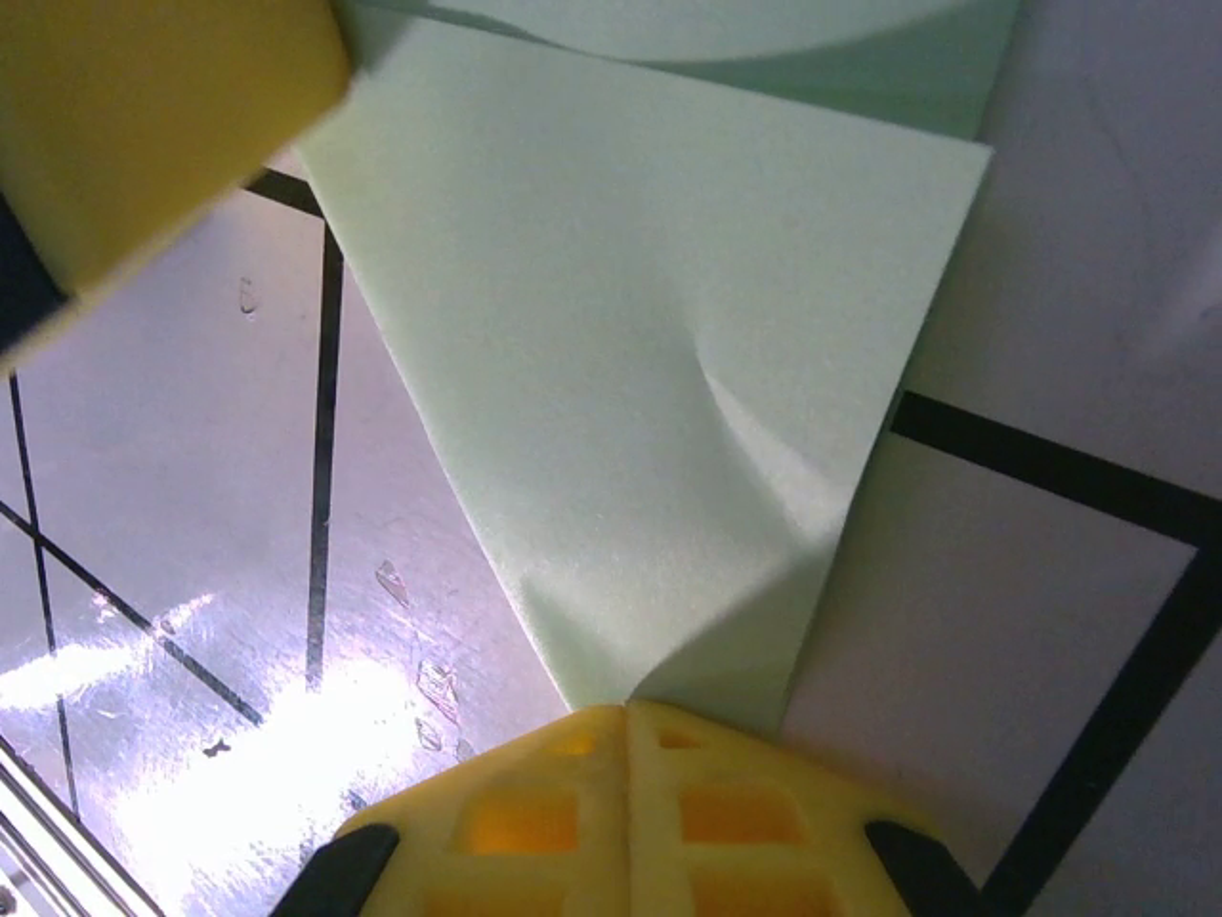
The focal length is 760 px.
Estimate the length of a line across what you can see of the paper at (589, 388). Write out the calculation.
Physical span ≈ 6.7 cm
Opposite edges: (532, 639), (662, 75)
Apparent span = √((662 − 532)² + (639 − 75)²) = 579 px
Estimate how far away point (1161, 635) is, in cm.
6.1
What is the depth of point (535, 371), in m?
0.086
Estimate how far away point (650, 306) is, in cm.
7.6
